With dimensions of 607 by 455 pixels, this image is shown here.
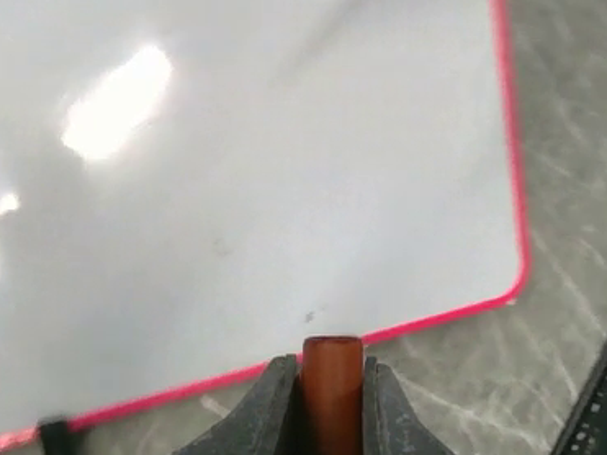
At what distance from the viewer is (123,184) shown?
0.345 m

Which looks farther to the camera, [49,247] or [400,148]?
[400,148]

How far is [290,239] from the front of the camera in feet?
1.227

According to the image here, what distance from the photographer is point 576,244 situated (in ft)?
1.594

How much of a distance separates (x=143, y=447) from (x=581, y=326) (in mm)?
290

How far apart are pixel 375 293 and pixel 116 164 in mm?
151

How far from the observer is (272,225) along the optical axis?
1.215 feet

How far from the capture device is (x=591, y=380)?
44.4 cm

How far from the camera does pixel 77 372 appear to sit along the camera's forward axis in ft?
1.128

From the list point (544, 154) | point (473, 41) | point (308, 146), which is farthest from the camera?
point (544, 154)

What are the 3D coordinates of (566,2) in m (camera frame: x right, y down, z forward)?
(0.222, -0.188, 0.592)

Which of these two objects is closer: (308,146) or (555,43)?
(308,146)

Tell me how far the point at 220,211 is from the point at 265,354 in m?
0.079

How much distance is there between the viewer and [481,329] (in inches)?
17.41

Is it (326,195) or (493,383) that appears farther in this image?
(493,383)

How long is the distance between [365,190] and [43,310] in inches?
6.78

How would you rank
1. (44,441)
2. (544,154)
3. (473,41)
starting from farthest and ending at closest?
(544,154), (473,41), (44,441)

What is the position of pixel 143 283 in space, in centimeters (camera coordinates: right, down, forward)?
(-7.7, 2.8, 35.2)

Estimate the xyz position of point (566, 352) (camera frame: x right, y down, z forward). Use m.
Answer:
(0.174, 0.082, 0.447)

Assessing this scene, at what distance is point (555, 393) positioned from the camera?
433 millimetres

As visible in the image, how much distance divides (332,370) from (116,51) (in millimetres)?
258

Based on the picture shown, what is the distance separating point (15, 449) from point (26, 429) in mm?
30

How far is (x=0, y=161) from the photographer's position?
328 millimetres
